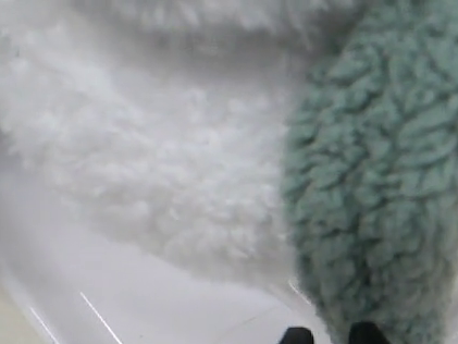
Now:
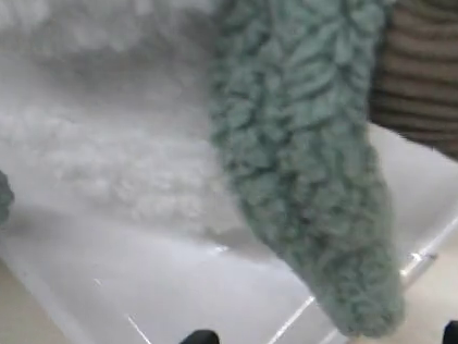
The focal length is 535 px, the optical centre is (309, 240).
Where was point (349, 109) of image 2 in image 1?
moved
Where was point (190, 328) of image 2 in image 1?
out of view
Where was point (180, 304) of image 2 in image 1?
out of view
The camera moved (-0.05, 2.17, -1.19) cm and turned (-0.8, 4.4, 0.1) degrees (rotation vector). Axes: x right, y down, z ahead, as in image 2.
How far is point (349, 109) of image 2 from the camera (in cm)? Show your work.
Match in image 1: it moved, so can't triangulate
Depth ≈ 9.2 cm
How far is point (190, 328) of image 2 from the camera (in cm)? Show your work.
Match in image 1: out of view, so can't triangulate
Depth ≈ 22.4 cm
